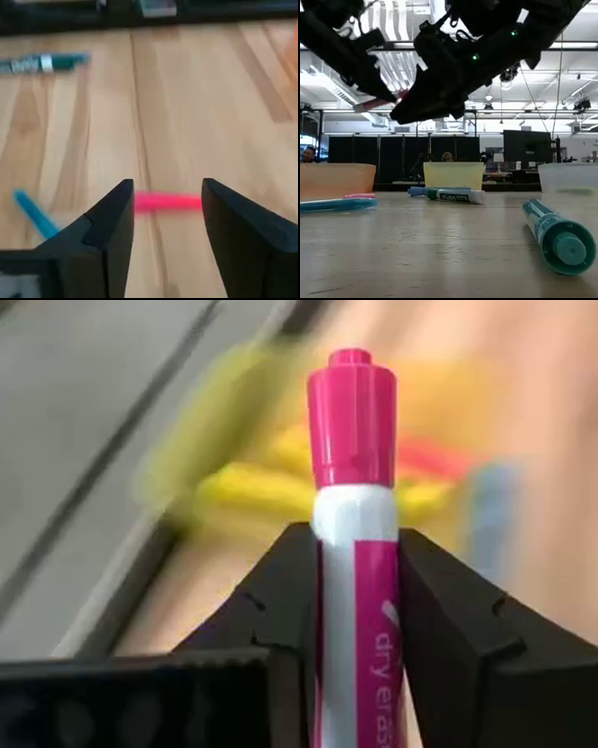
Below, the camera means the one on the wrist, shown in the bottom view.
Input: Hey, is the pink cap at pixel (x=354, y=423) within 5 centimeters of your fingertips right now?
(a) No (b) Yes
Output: b
